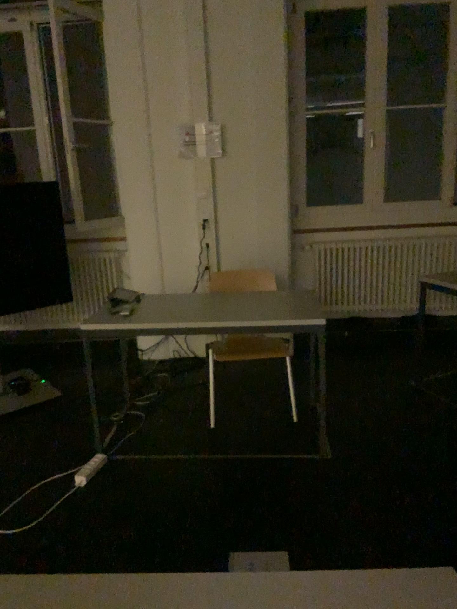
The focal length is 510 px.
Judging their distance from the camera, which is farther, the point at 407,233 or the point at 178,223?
the point at 407,233

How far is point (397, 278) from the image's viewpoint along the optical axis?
4.14 m

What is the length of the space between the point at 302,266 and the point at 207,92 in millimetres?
1584

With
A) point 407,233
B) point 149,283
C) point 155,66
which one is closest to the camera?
point 155,66

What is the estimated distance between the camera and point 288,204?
3.69 metres

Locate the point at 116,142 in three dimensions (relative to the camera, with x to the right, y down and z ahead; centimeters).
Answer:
(-79, -110, 362)

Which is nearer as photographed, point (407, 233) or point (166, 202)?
point (166, 202)

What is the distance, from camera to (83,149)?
4137mm

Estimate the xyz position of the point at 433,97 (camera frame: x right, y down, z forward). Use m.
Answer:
(1.60, -1.56, 3.96)

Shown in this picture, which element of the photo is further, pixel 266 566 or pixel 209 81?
pixel 209 81

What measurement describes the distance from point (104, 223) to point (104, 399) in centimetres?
159

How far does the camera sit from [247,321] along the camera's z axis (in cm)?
251

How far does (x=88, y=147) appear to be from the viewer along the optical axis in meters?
4.12

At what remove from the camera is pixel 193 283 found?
3.79m

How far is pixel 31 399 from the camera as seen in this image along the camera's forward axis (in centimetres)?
336

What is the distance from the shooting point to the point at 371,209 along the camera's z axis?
4156 mm

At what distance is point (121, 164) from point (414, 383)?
98.3 inches

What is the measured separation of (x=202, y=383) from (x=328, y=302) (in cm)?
137

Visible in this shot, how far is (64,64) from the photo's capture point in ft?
13.1

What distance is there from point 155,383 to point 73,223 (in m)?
1.63

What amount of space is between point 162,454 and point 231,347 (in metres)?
0.70

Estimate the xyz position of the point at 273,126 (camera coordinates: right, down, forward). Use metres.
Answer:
(0.32, -1.19, 3.53)

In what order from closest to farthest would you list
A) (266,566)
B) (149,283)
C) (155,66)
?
(266,566) → (155,66) → (149,283)
